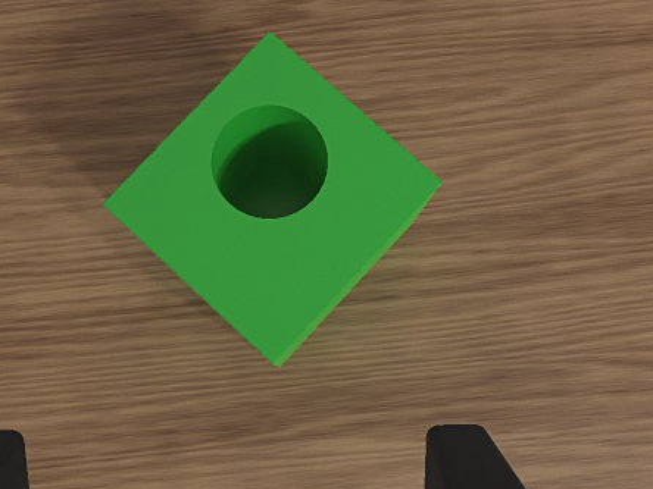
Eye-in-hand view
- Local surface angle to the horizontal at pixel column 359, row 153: 0°
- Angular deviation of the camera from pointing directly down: 9°
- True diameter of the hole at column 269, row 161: 4 cm
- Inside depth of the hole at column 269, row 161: 7 cm
